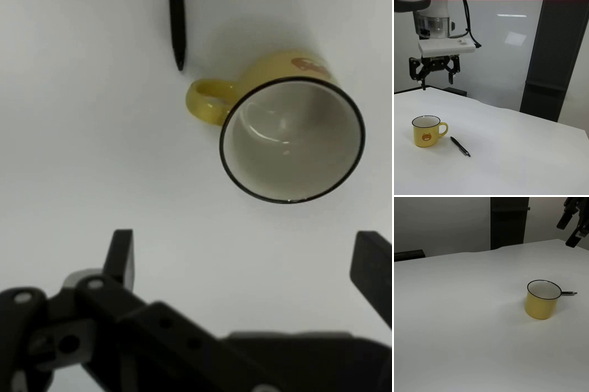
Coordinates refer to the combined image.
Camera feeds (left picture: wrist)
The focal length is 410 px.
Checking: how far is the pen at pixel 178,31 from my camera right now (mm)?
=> Approximately 331 millimetres.
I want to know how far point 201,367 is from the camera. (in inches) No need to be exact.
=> Approximately 3 inches.
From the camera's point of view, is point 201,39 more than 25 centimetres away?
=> Yep.
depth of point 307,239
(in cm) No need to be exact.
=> Approximately 44 centimetres.
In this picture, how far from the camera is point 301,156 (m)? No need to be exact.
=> Approximately 0.34 metres.
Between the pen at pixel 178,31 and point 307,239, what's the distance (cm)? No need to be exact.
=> Approximately 25 centimetres.
